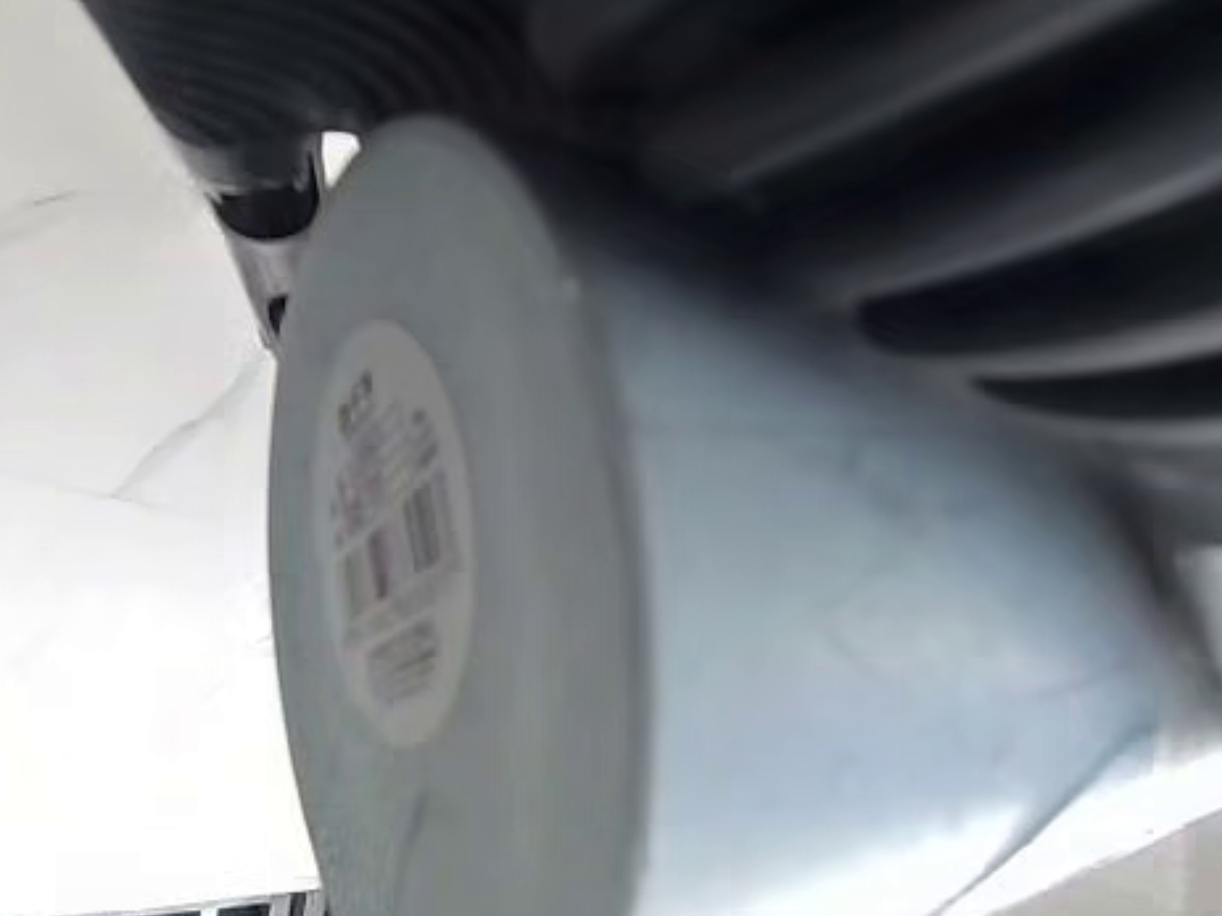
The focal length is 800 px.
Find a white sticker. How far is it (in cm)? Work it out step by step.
Pixel: (394, 531)
Edges: (377, 322), (410, 746)
Size in pixels = √((410 − 377)² + (746 − 322)²) = 425 px
Physical size ≈ 4.0 cm
Distance = focal length × physical size / size in pixels = 800 × 4.0 / 425 = 7.5 cm
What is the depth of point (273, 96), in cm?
8.0
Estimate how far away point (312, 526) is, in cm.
9.2
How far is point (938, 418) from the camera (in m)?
0.063
